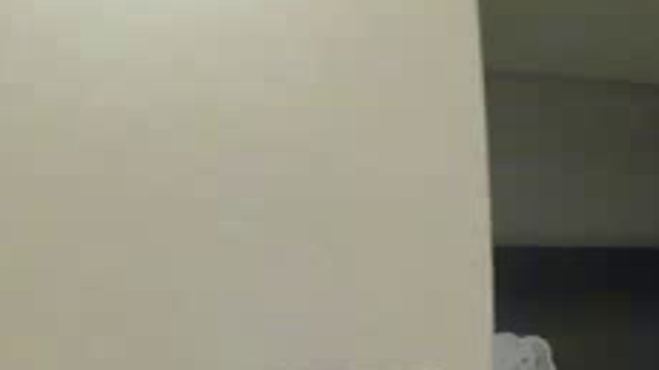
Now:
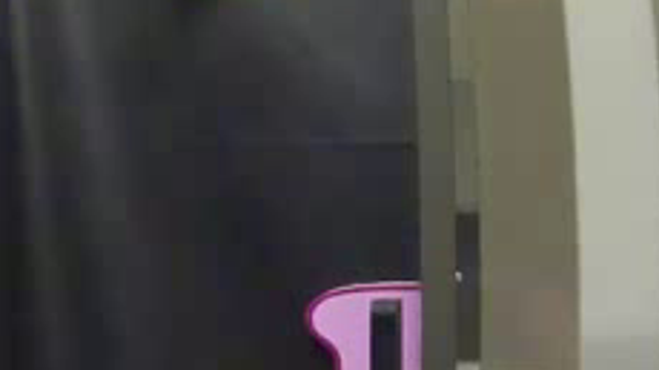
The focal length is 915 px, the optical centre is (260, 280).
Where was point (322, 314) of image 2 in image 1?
out of view
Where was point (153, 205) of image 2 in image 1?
out of view
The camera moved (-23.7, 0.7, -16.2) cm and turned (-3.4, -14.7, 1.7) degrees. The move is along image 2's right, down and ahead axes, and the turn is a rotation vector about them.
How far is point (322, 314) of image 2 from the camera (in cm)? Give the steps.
Match in image 1: out of view, so can't triangulate
Estimated depth ≈ 81.5 cm
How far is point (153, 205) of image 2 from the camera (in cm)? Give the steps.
Match in image 1: out of view, so can't triangulate
Estimated depth ≈ 85.7 cm
